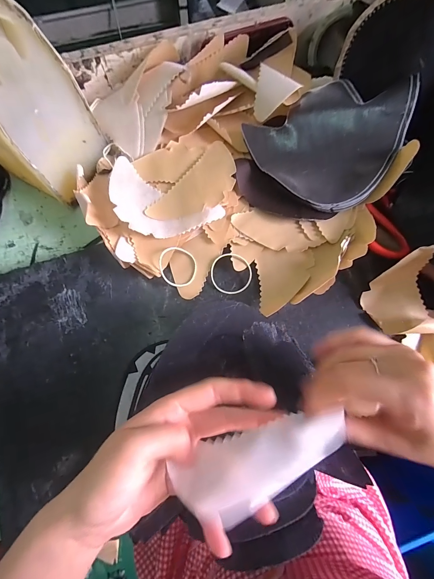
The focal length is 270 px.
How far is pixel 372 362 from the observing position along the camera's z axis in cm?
20.0

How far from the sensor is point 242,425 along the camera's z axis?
218 millimetres

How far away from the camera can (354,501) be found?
0.372 metres

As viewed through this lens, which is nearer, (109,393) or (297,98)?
(109,393)

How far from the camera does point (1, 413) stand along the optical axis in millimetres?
302

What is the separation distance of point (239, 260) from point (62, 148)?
0.270 meters

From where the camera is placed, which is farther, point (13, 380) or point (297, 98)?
point (297, 98)

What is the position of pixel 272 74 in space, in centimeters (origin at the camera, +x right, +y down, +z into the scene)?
(7.2, -27.8, 35.0)

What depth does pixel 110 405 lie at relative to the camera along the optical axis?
300 millimetres

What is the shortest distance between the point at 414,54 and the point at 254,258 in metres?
0.286

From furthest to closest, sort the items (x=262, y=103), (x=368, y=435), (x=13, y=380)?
(x=262, y=103), (x=13, y=380), (x=368, y=435)

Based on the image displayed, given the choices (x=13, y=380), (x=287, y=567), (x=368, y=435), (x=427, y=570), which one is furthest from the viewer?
(x=427, y=570)

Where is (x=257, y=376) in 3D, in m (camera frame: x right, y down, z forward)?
(0.040, 0.087, 0.270)

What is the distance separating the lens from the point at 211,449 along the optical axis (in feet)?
0.660

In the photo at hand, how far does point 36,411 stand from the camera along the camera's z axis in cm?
30.4

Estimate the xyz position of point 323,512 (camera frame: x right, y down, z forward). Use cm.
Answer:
(13.4, 28.1, 34.1)

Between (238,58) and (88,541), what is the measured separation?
0.549m

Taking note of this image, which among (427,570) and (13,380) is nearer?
(13,380)

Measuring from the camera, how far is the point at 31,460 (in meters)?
0.290

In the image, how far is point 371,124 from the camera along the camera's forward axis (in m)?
0.331

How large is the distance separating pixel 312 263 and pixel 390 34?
0.877 ft

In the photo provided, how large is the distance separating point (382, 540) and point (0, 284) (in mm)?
593

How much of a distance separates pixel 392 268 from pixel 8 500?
1.609 feet
